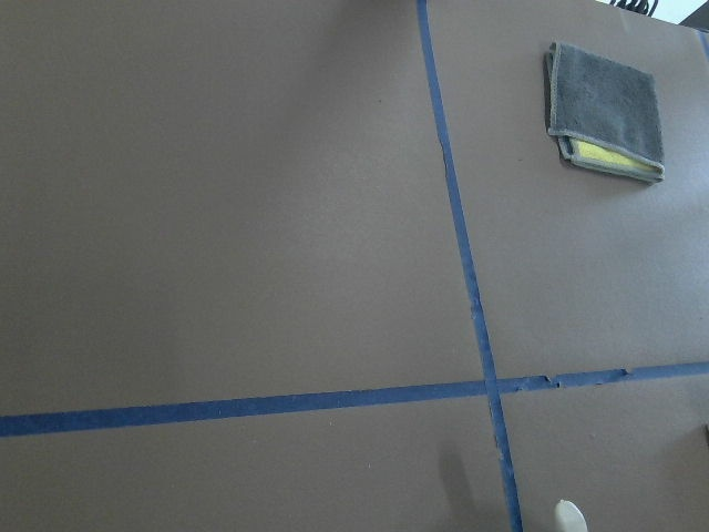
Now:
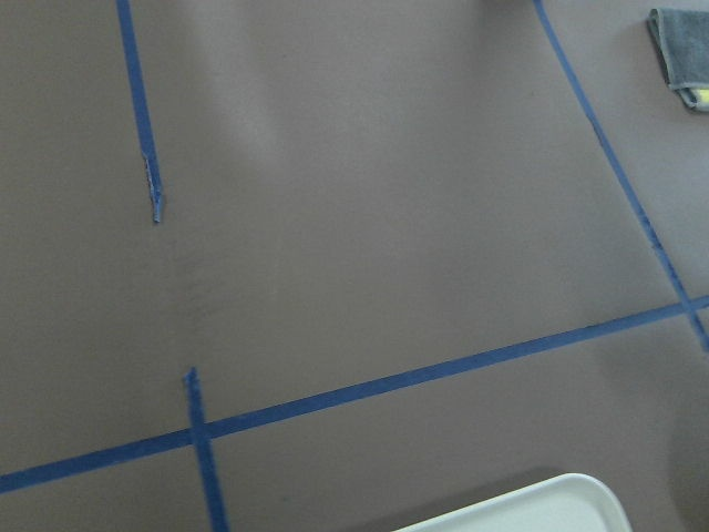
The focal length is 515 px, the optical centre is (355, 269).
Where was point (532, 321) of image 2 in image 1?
[286, 373]
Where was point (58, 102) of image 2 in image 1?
out of view
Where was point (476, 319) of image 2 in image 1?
[210, 358]
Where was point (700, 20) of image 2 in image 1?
[603, 67]
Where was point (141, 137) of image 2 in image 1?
out of view
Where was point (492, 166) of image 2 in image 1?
[299, 173]
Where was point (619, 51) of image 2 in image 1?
[502, 78]
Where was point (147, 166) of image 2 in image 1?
out of view
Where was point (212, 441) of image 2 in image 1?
out of view
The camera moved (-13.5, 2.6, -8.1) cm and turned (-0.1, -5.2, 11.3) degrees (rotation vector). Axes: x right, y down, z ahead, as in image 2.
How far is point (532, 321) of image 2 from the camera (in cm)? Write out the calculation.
Same point in image 1: (286, 373)
Lens distortion: small
Corrected for the turn = (286, 373) rotated by (0.1, 5.2, -11.3) degrees = (354, 378)
Disparity in x = 354 - 532 = -178 px
Pixels from centre = 354 - 355 = -1 px
Depth = (focal length * move right - pixels from centre * move ahead) / disparity = (515 * (-13.5) - (-1) * (-8.1)) / (-178) = (-6952.5 - 8.1) / (-178) = -6960.6 / (-178) = 39.1 cm
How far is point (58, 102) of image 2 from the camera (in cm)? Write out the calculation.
Same point in image 1: out of view, so can't triangulate
Estimated depth ≈ 37.7 cm
